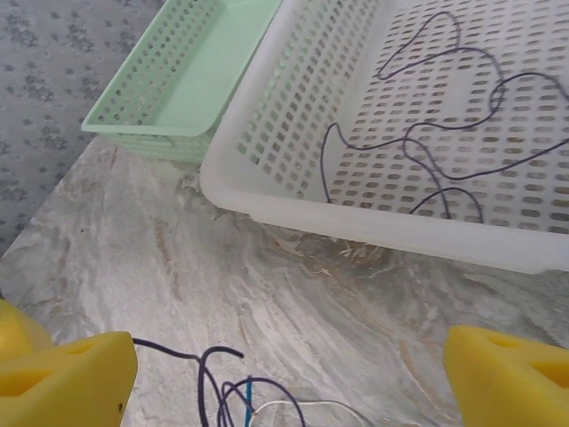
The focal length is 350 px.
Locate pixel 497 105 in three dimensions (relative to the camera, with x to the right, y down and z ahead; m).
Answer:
(0.164, -0.084, 0.267)

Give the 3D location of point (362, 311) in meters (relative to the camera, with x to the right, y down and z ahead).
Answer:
(0.056, 0.071, 0.251)

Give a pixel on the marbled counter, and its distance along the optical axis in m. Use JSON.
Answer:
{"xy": [266, 294], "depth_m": 0.297}

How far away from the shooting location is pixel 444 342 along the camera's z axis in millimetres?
218

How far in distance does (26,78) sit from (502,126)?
27.46 inches

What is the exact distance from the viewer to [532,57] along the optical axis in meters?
0.272

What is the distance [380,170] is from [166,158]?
289 millimetres

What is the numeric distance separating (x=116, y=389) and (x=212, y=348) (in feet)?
0.739

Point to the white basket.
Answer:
(266, 190)

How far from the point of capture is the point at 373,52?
1.184ft

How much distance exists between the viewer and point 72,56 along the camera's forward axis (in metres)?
0.614

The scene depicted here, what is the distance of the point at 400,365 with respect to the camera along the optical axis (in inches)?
8.81

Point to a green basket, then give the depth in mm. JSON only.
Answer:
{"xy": [160, 98], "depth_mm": 524}

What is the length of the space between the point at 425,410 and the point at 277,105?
0.784ft

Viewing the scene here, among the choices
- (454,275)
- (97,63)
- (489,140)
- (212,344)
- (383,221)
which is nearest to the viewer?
(383,221)

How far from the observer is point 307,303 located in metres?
0.275

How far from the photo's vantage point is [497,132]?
25.7cm

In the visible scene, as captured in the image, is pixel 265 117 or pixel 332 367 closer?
pixel 332 367

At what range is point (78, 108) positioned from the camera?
647 mm

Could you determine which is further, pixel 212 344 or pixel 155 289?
pixel 155 289
